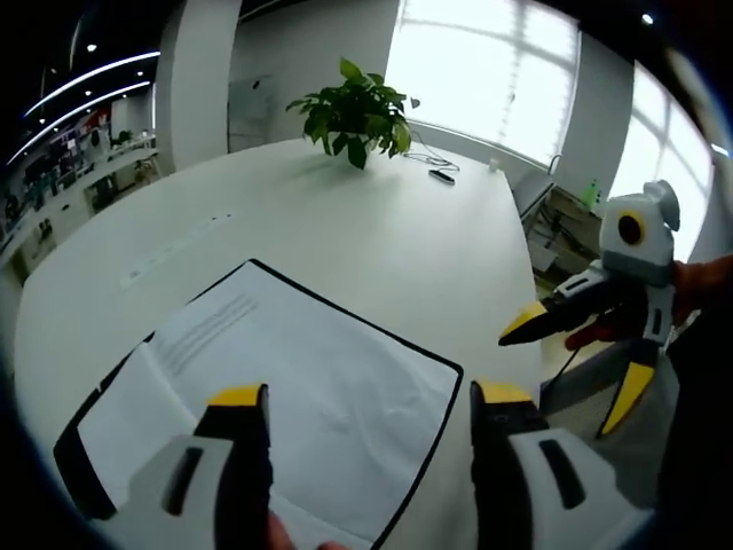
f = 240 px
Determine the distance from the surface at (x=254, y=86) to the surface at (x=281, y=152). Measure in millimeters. 2408mm
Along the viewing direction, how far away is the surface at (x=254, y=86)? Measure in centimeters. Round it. 205cm
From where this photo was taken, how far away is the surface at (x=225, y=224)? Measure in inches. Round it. 16in
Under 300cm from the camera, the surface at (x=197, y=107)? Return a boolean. true
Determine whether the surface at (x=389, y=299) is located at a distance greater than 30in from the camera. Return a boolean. false
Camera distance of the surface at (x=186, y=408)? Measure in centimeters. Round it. 15cm
